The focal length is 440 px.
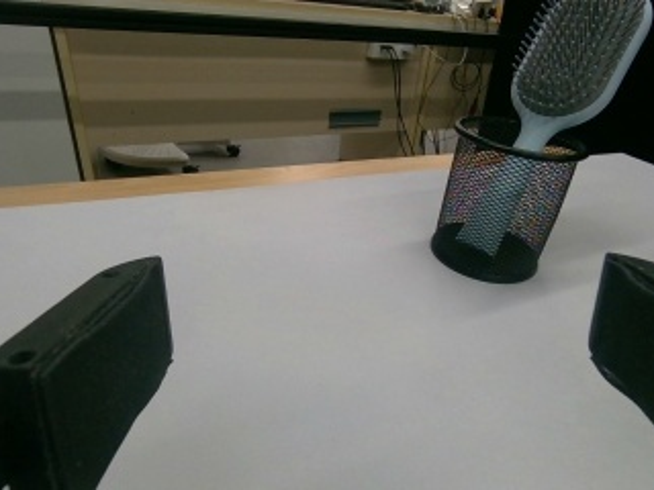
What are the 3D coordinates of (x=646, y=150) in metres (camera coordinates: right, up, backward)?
(0.743, 0.221, -1.011)

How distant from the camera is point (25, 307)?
0.806 feet

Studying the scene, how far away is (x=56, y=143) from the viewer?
121.2 cm

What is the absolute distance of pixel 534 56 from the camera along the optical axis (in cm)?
30.7

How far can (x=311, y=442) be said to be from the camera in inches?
7.44

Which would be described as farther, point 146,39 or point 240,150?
point 240,150

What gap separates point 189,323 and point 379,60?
143.3 cm

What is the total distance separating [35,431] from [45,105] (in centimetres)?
136.2

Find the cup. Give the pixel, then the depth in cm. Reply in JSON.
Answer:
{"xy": [507, 205], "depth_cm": 28.7}

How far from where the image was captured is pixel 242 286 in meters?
0.281

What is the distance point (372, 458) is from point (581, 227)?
1.077ft

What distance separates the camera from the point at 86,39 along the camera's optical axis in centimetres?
114.1

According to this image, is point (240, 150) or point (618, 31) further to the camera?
point (240, 150)

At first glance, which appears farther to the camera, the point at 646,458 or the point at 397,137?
the point at 397,137

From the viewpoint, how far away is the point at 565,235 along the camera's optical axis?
1.279ft

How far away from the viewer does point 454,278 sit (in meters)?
0.312

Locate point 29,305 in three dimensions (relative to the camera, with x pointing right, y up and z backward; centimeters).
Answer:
(-16.6, -3.4, -24.7)

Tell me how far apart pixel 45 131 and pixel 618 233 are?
1.321 metres
